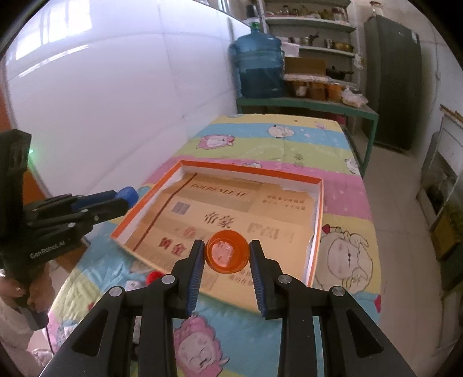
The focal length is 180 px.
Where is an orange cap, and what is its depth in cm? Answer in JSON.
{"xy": [227, 249], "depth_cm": 11.5}
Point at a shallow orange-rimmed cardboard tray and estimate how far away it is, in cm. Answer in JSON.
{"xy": [198, 199], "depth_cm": 32.0}
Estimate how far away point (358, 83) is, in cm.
118.0
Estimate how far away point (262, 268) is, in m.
0.089
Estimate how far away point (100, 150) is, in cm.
29.3
